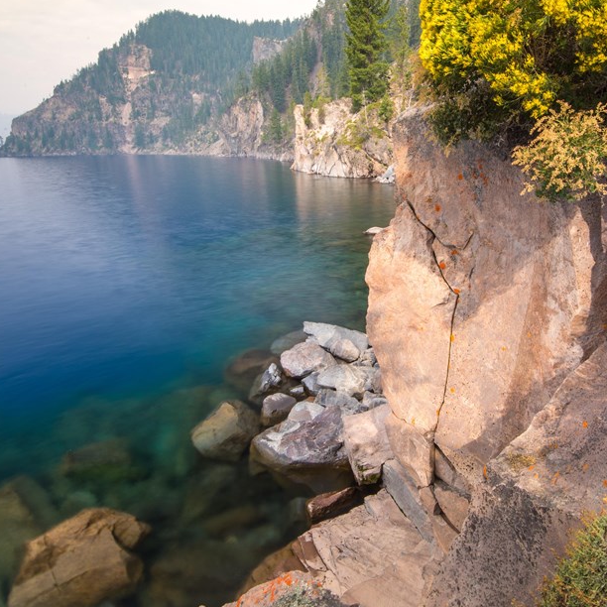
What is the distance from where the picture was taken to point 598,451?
6304 mm

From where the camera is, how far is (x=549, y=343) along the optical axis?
8.29 metres

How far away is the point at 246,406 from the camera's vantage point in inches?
758

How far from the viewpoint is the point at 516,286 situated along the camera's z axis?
9.34m

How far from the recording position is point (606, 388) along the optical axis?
6.88m

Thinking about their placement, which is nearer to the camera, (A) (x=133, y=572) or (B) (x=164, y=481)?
(A) (x=133, y=572)

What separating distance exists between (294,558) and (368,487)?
3422 mm

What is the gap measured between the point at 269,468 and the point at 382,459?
4.36 meters

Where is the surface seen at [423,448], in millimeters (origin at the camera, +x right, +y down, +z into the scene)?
(3239, 3934, 11591)

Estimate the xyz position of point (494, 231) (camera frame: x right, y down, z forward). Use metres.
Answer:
(4.33, -1.63, 9.72)

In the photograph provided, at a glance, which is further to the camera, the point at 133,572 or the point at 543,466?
the point at 133,572

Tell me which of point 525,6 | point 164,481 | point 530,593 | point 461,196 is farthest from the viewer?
point 164,481

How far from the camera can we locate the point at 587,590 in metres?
5.08

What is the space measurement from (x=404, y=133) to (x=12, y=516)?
17.1 meters

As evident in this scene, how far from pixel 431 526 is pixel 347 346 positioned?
38.0 feet

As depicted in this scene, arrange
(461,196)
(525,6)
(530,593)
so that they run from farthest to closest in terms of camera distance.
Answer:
1. (461,196)
2. (525,6)
3. (530,593)

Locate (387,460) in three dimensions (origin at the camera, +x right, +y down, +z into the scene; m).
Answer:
(2.70, 5.05, 13.76)

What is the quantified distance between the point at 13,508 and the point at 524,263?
17.4m

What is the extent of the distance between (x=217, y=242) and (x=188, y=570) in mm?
40230

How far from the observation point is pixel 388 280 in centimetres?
1233

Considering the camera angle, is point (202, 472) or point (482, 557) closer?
point (482, 557)

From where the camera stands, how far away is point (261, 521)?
13.8 metres

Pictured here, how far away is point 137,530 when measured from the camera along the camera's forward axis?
1356cm
